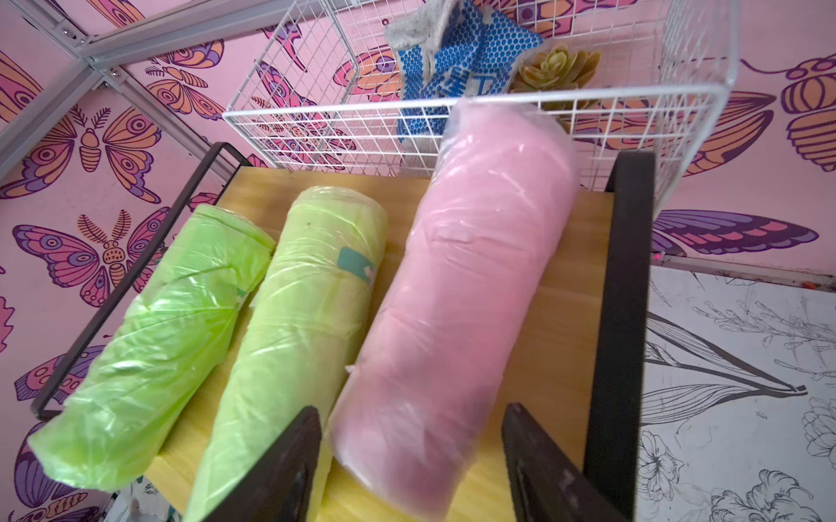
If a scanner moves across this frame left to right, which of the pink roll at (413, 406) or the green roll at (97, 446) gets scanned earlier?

The green roll.

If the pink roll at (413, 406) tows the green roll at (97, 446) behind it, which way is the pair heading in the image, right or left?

Right.

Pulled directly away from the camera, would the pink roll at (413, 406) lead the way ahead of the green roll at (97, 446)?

No.

